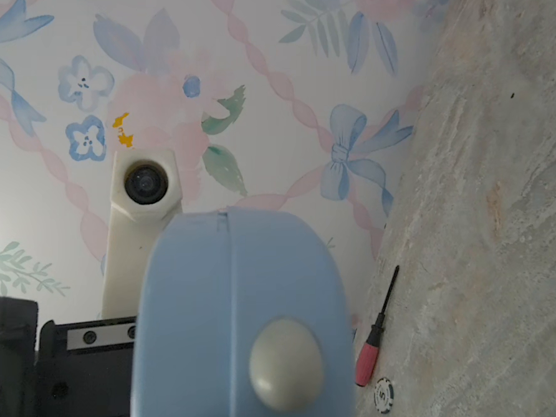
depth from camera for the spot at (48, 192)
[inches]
23.2 in
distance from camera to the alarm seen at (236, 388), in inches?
2.6 in
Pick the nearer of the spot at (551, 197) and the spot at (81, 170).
the spot at (551, 197)
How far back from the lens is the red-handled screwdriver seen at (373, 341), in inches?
23.0 in
